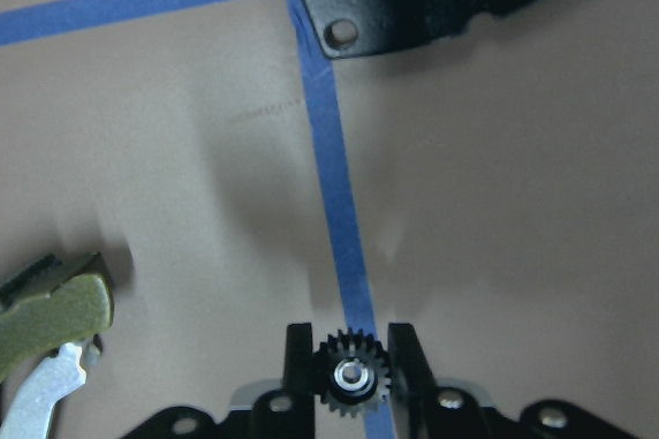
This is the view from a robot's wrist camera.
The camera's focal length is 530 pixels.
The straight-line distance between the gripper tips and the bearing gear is 1.0 cm.
